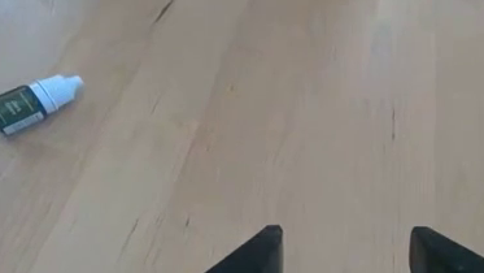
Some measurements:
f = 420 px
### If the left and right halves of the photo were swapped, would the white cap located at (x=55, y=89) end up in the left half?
No

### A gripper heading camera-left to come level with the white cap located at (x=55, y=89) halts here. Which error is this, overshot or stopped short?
Stopped short

